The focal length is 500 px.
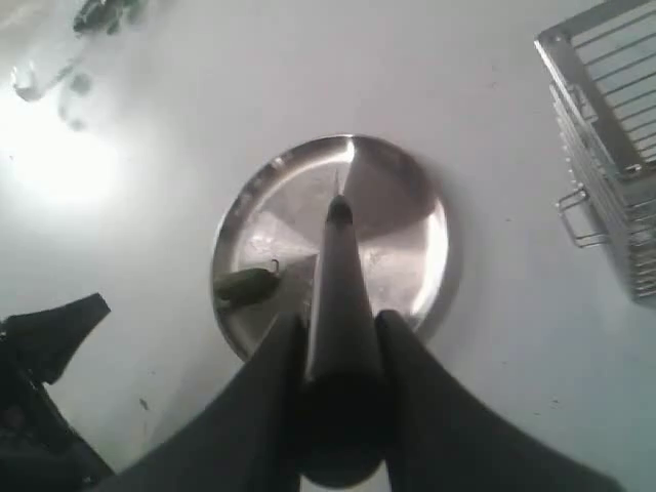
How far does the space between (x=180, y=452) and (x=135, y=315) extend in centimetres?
57.4

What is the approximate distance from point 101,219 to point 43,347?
0.305 meters

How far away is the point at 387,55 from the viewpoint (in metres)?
0.618

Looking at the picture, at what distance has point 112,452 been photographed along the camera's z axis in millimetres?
524

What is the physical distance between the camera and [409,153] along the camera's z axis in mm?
539

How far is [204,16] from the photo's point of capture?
82.4cm

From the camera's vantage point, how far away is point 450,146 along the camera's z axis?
0.523 m

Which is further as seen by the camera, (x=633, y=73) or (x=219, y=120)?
(x=219, y=120)

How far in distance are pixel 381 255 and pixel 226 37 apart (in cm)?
46.9

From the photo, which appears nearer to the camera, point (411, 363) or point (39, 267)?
point (411, 363)

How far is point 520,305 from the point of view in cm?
42.5

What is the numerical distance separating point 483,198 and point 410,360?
417mm

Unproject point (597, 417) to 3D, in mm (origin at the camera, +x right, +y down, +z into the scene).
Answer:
(195, 140, 368)

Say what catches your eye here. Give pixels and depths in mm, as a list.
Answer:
- plate (395, 220): 508 mm
- holder (615, 133): 220 mm

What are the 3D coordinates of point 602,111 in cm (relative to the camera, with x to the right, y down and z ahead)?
(12.1, -5.0, 22.5)

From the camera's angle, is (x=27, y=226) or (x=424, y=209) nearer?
(x=424, y=209)

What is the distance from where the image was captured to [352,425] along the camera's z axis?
0.084 m

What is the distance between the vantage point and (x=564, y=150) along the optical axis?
1.545 feet
